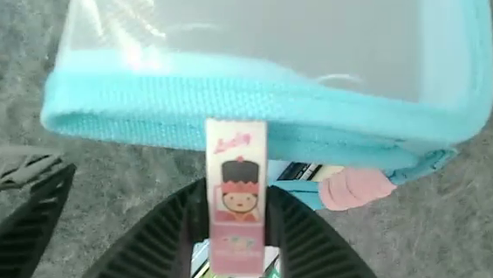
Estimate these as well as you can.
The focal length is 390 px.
Would you say the small pink eraser box is wider than 4 cm?
A. No
B. Yes
=> A. No
